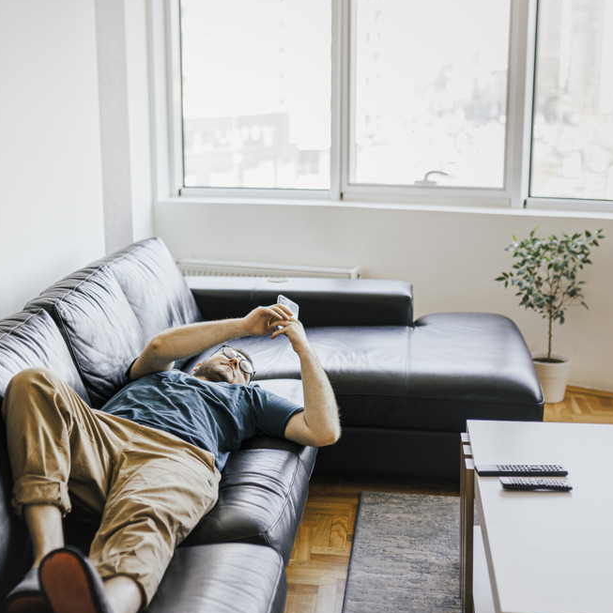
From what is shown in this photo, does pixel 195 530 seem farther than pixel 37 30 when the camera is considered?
No

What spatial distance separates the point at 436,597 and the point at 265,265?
2.43 metres

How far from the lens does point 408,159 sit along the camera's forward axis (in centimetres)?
432

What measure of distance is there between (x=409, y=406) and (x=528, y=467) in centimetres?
82

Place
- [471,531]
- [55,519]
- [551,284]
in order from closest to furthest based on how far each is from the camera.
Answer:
[55,519], [471,531], [551,284]

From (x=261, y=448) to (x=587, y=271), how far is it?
2252 millimetres

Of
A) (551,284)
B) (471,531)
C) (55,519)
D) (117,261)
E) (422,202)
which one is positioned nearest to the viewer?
(55,519)

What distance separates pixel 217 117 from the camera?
460cm

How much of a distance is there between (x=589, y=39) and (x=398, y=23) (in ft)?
3.16

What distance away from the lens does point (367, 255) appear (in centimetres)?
422

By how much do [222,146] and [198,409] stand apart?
2.78 metres

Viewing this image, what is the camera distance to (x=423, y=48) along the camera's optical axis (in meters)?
4.16

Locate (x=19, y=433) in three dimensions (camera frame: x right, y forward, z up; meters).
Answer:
(-0.61, 1.68, -0.27)

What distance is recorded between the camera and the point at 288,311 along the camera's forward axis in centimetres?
240

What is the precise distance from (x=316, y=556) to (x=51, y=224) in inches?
67.8

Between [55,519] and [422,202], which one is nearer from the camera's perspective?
[55,519]

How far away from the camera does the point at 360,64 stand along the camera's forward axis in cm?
430

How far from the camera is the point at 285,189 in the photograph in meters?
4.57

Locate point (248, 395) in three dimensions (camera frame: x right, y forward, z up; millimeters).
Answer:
(-170, 2317, -261)

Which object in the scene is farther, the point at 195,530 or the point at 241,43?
the point at 241,43

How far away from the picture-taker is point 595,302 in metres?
3.83

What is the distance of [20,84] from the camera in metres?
2.94

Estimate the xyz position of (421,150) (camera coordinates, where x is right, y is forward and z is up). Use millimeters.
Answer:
(620, 4277, 837)
